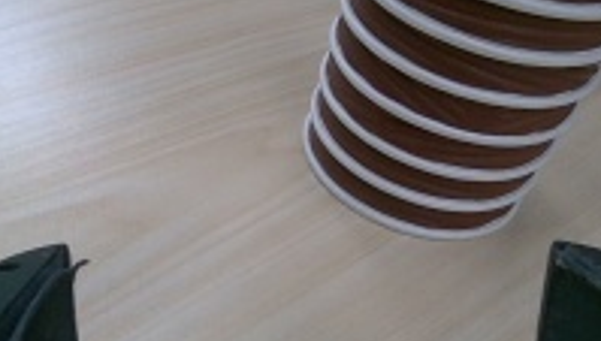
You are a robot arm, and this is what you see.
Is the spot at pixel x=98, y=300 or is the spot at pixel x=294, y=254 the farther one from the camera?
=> The spot at pixel x=294, y=254.
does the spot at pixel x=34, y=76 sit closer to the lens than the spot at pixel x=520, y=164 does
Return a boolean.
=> False
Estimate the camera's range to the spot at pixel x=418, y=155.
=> 8.5 in.
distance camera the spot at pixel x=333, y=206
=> 9.4 in.
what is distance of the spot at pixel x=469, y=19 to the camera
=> 7.4 in.
